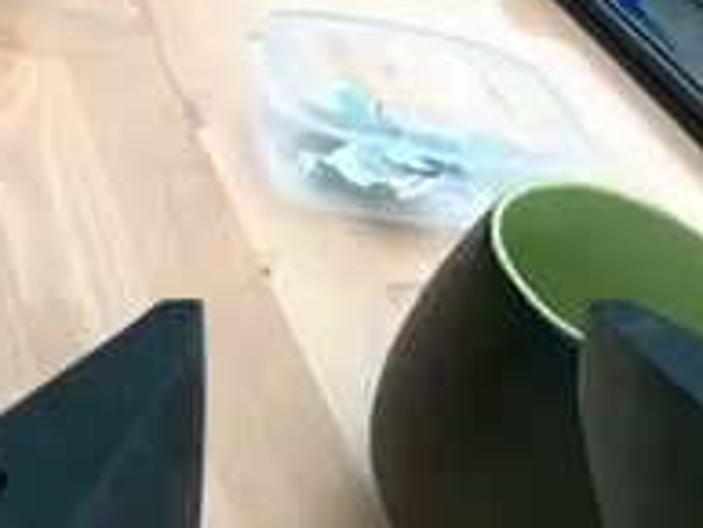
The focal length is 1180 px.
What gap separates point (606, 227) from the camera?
13.68 inches

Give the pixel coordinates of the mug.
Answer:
[566, 391]

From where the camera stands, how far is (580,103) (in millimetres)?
647

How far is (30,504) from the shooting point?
68mm

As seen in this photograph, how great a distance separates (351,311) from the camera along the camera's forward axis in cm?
43.7

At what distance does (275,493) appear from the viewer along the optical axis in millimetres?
358

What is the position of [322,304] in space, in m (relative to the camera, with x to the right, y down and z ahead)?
(-0.011, 0.014, 0.435)

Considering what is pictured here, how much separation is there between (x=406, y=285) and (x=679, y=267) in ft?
0.448

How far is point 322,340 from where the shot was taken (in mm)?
418

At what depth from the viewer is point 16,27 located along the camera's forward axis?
51.0 cm

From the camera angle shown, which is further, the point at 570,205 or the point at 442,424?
the point at 570,205

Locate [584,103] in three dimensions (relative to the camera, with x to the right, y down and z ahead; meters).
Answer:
(0.126, -0.088, 0.649)

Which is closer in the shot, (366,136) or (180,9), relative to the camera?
(366,136)

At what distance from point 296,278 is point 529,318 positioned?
6.46 inches

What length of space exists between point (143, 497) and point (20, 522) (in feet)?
0.049

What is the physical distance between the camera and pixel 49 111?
469 mm

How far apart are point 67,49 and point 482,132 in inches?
7.84

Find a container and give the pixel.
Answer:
(376, 121)

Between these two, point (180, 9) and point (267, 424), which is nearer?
point (267, 424)
